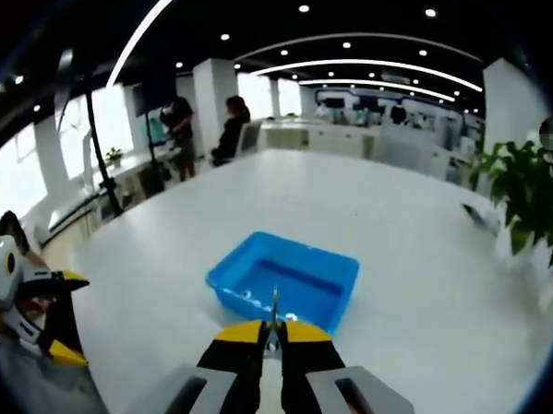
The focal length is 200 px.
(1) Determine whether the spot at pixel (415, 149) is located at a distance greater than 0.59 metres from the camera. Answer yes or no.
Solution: Yes.
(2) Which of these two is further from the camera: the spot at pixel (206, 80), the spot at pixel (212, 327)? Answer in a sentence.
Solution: Between the spot at pixel (212, 327) and the spot at pixel (206, 80), the one that lies farther from the camera is the spot at pixel (206, 80).
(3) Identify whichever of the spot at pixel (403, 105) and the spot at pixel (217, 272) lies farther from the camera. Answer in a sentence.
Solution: Between the spot at pixel (403, 105) and the spot at pixel (217, 272), the greater distance from the camera belongs to the spot at pixel (403, 105).
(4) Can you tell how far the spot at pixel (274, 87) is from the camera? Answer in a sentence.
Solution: Looking through the camera, the spot at pixel (274, 87) is about 4.928 metres away.
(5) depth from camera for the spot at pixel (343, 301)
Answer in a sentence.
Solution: The picture puts the spot at pixel (343, 301) at a depth of 0.188 metres.
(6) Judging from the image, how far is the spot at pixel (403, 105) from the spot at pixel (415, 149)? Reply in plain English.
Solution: Straight-line distance, the spot at pixel (403, 105) to the spot at pixel (415, 149): 3.816 metres.
